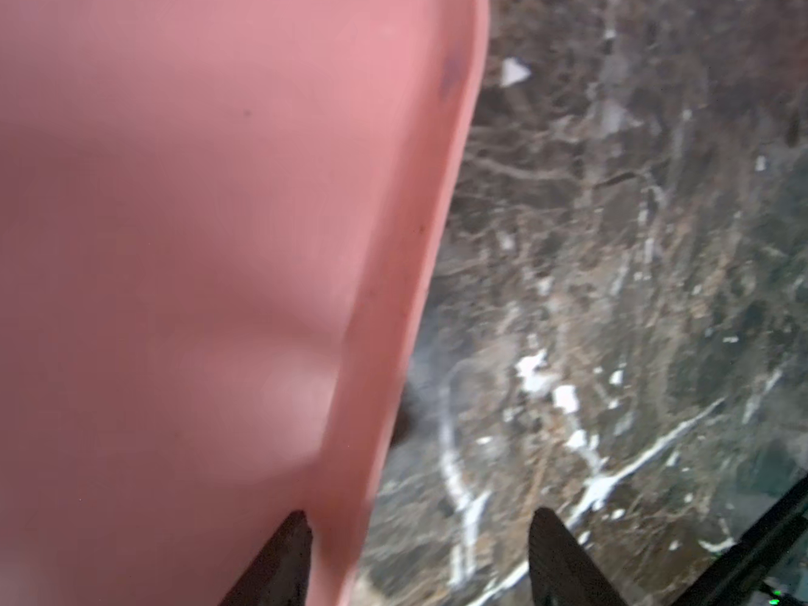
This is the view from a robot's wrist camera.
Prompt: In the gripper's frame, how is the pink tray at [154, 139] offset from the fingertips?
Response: left: 4.3 centimeters / up: 7.9 centimeters / forward: 1.2 centimeters

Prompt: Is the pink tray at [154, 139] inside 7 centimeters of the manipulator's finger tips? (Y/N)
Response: N

